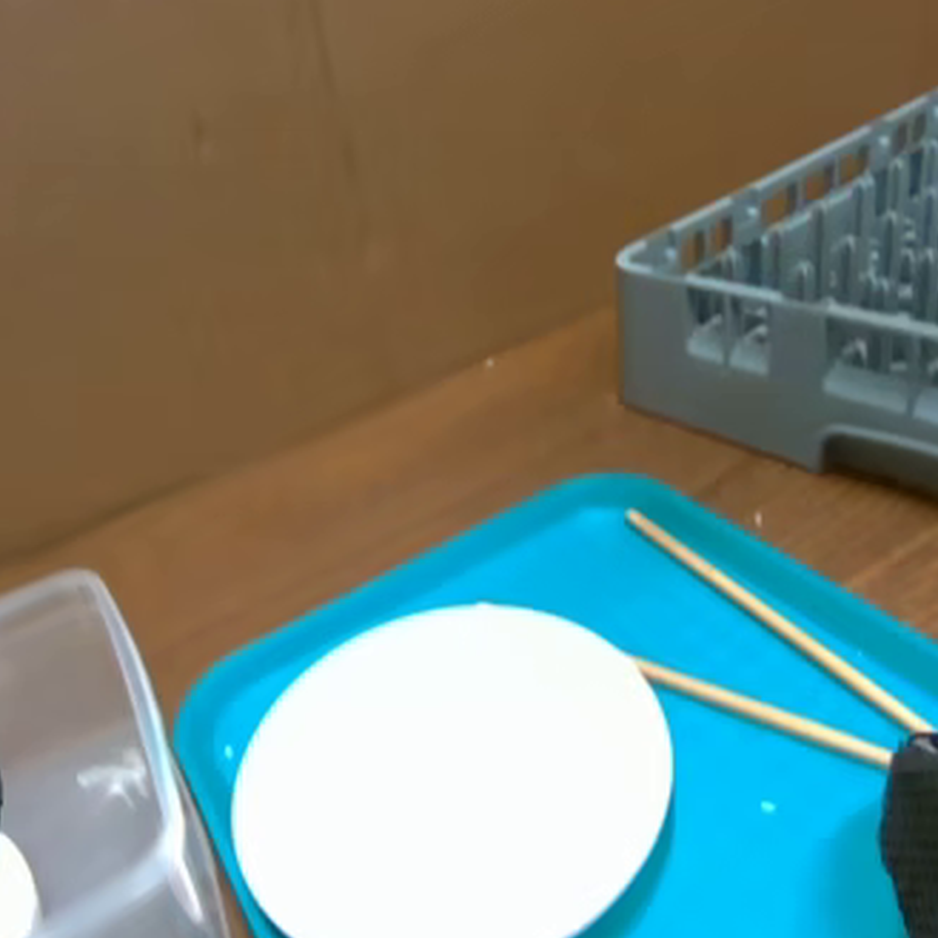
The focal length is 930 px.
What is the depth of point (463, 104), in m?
0.678
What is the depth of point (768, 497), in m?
0.545
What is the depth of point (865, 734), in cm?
39.0
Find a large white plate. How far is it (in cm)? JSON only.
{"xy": [451, 791], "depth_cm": 39.9}
